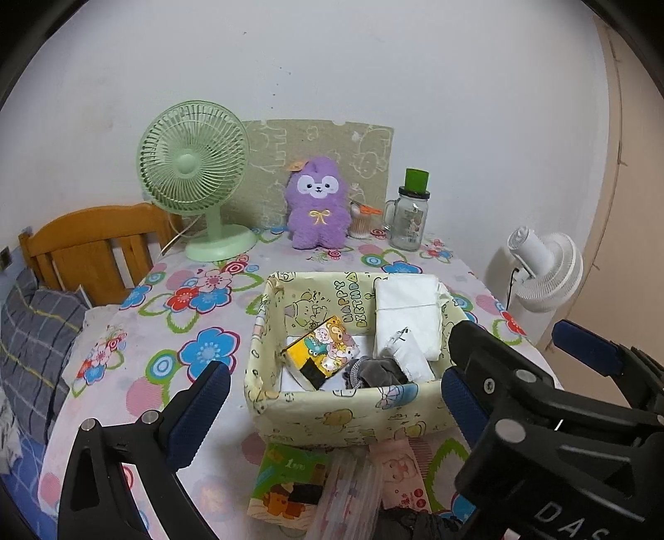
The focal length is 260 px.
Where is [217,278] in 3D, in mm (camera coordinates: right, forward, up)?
(-218, 443, 21)

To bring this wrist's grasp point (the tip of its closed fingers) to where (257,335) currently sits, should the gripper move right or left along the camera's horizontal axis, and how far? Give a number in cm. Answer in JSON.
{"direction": "left", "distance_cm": 6.1}

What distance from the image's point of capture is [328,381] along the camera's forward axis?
263 millimetres

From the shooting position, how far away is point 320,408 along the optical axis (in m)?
0.151

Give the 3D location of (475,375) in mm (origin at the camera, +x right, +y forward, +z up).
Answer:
(49, 76, -30)

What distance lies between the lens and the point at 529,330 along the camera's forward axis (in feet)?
3.540

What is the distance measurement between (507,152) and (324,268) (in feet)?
2.290

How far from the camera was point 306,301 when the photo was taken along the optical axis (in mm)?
292

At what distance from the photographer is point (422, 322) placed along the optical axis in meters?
0.244

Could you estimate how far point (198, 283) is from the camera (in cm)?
42.5

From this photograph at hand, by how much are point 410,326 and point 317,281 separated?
0.362 feet

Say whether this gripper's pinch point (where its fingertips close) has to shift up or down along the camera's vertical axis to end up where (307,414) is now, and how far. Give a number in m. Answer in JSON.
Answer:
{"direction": "down", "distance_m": 0.046}

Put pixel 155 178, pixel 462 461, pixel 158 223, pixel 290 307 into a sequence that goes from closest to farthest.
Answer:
pixel 462 461 < pixel 290 307 < pixel 155 178 < pixel 158 223

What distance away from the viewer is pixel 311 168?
55.4 centimetres

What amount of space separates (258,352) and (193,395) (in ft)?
0.341

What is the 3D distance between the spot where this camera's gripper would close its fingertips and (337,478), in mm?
119

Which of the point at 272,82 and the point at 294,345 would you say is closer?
the point at 294,345

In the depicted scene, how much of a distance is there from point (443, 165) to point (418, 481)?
72.3 centimetres

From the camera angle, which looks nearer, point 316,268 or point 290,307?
point 290,307

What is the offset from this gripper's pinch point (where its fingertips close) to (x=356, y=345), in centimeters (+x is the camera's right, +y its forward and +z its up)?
(2.5, 15.6, -2.8)

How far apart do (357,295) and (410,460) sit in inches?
7.40

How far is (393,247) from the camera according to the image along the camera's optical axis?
59.7 cm

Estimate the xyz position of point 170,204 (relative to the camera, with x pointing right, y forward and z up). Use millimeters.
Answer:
(-308, 389, 161)

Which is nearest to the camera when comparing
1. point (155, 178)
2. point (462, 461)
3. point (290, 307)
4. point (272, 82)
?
point (462, 461)

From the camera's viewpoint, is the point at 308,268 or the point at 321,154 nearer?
the point at 308,268

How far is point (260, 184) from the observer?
1.971 feet

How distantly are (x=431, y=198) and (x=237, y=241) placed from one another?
1.763 feet
